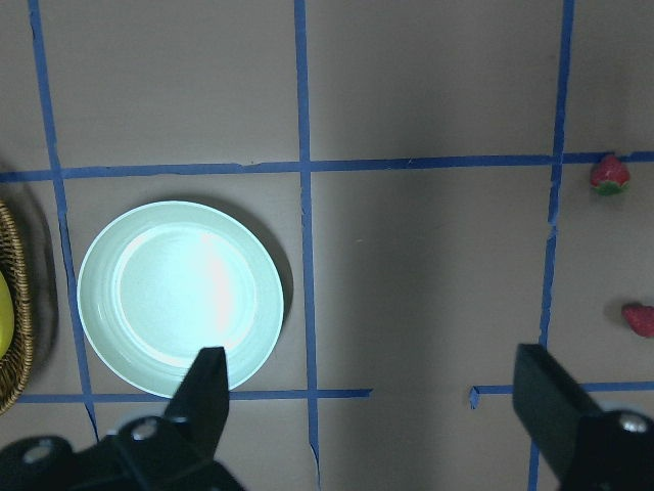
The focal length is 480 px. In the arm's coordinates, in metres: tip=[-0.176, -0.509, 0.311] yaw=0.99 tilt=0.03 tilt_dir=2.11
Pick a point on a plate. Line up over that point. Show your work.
Plate: at (178, 280)
Where the gripper would land: (350, 226)
Offset right in the picture ≈ -0.169 m
Offset up in the picture ≈ -0.051 m
Picture right, in the arm's axes = (cos(yaw), sin(yaw)) = (cos(0.99), sin(0.99)) = (0.549, 0.836)
Picture up, in the arm's axes = (-sin(yaw), cos(yaw)) = (-0.836, 0.549)
Move = offset right · picture right + offset up · picture up = -0.169 · (0.549, 0.836) + (-0.051) · (-0.836, 0.549) = (-0.050, -0.169) m
Target = tip + move = (-0.176, -0.509) + (-0.050, -0.169) = (-0.226, -0.678) m
Distance to move = √((-0.050)² + (-0.169)²) = 0.176 m
Lined up before moving (within 0.02 m)? 0.176 ≥ 0.02, so no
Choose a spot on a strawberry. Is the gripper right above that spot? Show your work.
Strawberry: at (609, 176)
Where the gripper would land: (350, 226)
Offset right in the picture ≈ 0.232 m
Offset up in the picture ≈ 0.047 m
Picture right, in the arm's axes = (cos(yaw), sin(yaw)) = (cos(0.99), sin(0.99)) = (0.549, 0.836)
Picture up, in the arm's axes = (-sin(yaw), cos(yaw)) = (-0.836, 0.549)
Move = offset right · picture right + offset up · picture up = 0.232 · (0.549, 0.836) + 0.047 · (-0.836, 0.549) = (0.088, 0.220) m
Target = tip + move = (-0.176, -0.509) + (0.088, 0.220) = (-0.088, -0.289) m
Distance to move = √(0.088² + 0.220²) = 0.237 m
Lined up (within 0.02 m)? 0.237 ≥ 0.02, so no
